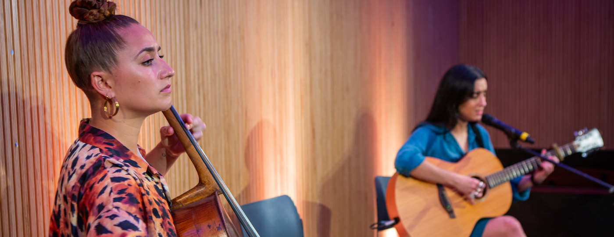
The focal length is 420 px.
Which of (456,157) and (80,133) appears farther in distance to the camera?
(456,157)

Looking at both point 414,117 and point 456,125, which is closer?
point 456,125

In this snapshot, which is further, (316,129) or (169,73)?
(316,129)

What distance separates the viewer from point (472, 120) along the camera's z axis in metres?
2.87

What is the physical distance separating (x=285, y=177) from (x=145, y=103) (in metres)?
1.71

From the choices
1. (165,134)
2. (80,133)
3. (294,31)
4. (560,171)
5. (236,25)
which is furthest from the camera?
(560,171)

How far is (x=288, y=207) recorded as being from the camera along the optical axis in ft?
7.99

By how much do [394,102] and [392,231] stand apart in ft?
4.08

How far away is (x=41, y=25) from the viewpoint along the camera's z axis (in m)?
1.50

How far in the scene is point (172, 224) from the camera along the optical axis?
105cm

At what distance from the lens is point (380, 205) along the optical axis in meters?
3.02

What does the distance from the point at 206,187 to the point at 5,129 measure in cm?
75

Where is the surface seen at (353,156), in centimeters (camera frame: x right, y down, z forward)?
(39, 32, 348)

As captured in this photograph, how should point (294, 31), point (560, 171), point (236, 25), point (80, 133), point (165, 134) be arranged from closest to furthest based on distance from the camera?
1. point (80, 133)
2. point (165, 134)
3. point (236, 25)
4. point (294, 31)
5. point (560, 171)

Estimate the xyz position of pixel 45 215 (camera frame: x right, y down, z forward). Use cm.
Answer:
(-97, 36, 155)

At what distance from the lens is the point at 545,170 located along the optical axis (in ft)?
9.28

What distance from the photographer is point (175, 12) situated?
203 cm

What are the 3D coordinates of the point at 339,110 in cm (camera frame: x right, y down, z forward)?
(26, -6, 330)

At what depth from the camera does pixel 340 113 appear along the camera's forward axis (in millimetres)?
3316

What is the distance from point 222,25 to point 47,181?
115 centimetres

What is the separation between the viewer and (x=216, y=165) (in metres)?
2.26

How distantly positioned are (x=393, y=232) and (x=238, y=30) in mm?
2612

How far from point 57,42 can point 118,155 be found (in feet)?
2.51
